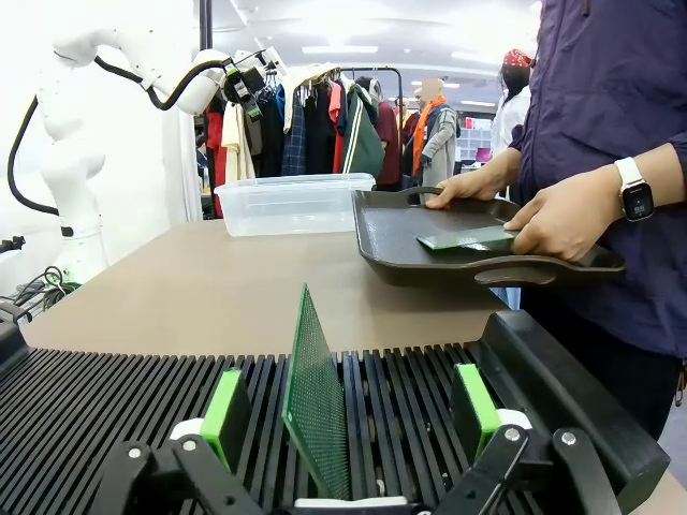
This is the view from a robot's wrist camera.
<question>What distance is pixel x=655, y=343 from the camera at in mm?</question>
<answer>315 mm</answer>
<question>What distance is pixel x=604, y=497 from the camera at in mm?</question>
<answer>65 mm</answer>
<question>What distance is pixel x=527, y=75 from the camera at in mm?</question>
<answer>1950 mm</answer>
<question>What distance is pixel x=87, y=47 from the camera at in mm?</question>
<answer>709 mm</answer>
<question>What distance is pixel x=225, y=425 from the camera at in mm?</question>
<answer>111 mm</answer>
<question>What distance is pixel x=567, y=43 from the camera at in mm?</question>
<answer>386 mm</answer>
